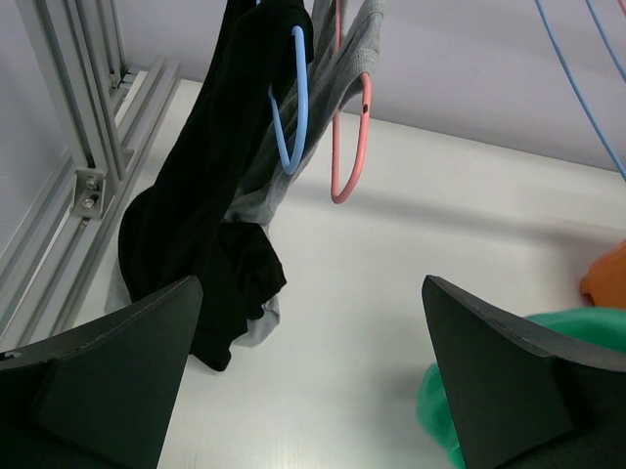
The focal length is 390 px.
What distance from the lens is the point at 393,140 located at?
733 mm

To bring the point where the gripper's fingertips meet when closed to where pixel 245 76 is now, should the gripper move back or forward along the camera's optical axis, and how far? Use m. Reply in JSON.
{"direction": "forward", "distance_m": 0.041}

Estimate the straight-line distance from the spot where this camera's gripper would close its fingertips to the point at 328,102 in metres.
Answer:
0.12

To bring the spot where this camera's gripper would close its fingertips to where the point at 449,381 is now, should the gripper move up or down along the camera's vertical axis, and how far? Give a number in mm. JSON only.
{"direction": "down", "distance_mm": 29}

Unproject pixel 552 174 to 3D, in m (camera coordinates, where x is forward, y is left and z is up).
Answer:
(0.797, -0.497, 0.139)

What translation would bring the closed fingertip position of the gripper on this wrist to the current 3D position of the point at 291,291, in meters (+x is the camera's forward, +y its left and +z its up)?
(0.341, 0.028, -0.048)

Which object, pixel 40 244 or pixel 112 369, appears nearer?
pixel 112 369

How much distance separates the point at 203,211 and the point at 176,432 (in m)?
0.24

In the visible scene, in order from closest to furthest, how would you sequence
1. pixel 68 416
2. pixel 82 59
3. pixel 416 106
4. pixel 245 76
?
1. pixel 68 416
2. pixel 245 76
3. pixel 82 59
4. pixel 416 106

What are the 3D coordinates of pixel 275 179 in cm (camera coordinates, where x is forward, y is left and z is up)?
(33.2, 3.4, 5.3)

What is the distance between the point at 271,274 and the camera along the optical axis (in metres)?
0.43

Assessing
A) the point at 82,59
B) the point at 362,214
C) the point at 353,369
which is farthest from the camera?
the point at 362,214

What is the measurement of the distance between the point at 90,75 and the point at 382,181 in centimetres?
44.8

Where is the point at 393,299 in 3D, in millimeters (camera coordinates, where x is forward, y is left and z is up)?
(519, -106, -80)

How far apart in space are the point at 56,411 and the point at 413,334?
469 millimetres

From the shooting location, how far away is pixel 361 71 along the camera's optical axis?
0.624 ft

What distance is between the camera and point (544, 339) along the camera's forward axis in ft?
0.28

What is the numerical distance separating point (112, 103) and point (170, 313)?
0.63 meters

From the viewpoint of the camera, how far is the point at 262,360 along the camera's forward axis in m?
0.43

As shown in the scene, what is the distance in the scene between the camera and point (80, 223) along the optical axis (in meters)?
0.44

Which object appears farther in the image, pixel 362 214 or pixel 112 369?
pixel 362 214

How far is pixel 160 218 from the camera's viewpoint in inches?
13.17

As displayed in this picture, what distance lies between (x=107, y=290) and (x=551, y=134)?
0.89 meters

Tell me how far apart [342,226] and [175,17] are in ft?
1.48

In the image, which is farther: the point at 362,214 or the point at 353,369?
the point at 362,214

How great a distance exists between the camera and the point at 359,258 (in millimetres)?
546

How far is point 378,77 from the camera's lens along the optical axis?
71.9 centimetres
